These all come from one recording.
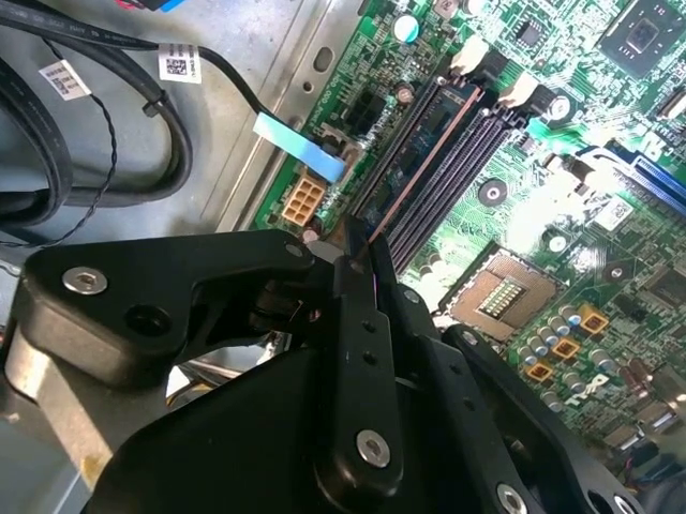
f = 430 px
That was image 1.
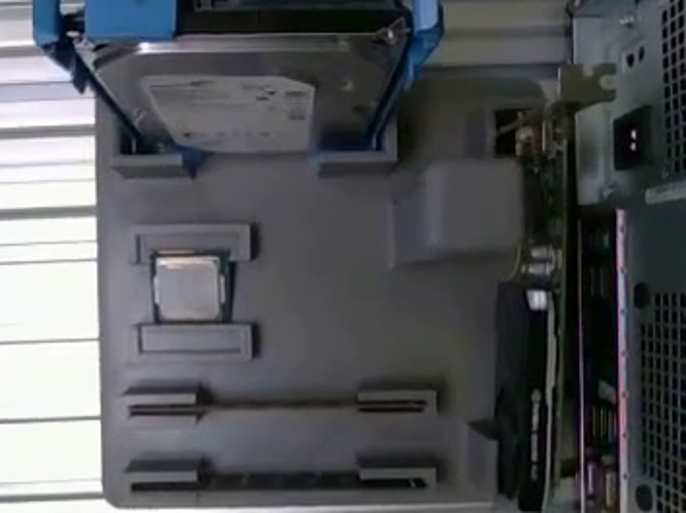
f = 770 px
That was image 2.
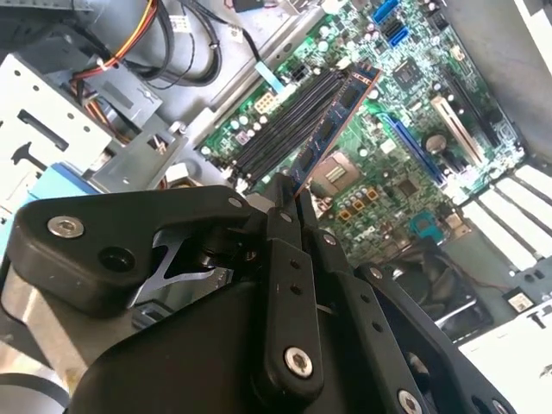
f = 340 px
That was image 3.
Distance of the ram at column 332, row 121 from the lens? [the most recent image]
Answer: 5.7 inches.
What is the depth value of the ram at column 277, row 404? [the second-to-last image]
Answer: 14.2 inches.
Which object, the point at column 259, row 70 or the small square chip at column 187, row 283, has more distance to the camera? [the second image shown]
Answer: The small square chip at column 187, row 283.
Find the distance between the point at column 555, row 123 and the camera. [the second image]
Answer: 11.9 inches.
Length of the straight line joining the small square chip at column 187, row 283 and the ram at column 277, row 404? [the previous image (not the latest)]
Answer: 2.8 inches.
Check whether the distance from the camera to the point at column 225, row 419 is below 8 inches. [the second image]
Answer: Nope.
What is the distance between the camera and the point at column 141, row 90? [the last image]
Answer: 10.9 inches.
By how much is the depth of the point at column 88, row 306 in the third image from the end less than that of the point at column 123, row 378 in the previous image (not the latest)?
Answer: 11.5 inches.
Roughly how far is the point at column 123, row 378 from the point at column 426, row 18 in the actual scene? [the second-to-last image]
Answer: 8.9 inches.
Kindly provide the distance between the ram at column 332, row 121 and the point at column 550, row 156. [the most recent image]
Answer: 11.5 inches.
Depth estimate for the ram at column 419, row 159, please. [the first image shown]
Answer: 6.4 inches.
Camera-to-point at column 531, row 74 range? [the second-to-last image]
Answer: 15.3 inches.
